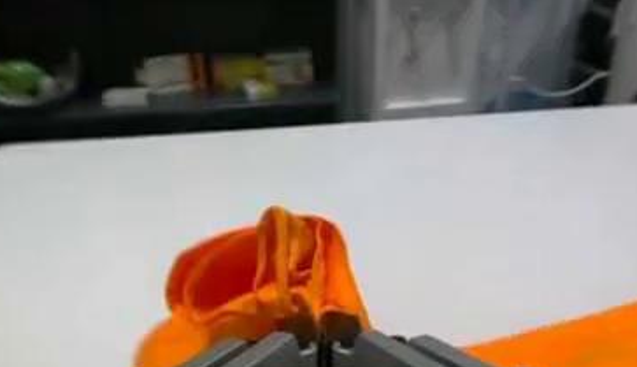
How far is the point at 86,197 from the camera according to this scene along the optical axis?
59.5 centimetres

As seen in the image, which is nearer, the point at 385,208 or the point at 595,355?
the point at 595,355

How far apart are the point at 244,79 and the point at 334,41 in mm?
322

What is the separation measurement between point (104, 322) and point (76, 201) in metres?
0.20

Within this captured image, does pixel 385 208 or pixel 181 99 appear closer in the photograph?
pixel 385 208

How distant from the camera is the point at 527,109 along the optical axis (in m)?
1.83

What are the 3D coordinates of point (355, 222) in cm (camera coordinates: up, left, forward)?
(-3.6, -3.3, 54.6)

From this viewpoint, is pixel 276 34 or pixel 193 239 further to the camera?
pixel 276 34

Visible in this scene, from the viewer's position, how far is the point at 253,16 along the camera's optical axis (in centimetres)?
182.1

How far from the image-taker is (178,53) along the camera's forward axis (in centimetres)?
183.9

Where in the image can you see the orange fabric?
(267, 264)

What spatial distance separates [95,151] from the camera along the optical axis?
0.69 m

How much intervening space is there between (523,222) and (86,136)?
4.963 ft

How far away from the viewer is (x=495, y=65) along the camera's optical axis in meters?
1.97

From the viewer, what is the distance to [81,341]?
0.42 m

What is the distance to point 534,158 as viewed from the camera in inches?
25.31

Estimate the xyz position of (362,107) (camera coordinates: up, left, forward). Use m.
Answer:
(0.224, -0.127, 1.744)

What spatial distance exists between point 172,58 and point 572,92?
122.0 cm
